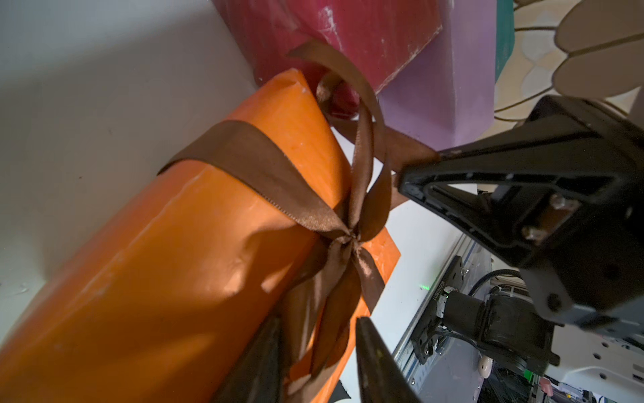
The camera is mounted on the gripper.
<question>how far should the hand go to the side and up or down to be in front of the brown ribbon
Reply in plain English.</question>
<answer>Move 0.8 centimeters right and 3.1 centimeters up.</answer>
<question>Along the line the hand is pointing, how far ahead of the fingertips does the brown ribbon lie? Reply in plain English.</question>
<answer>Something like 2.7 centimeters.</answer>
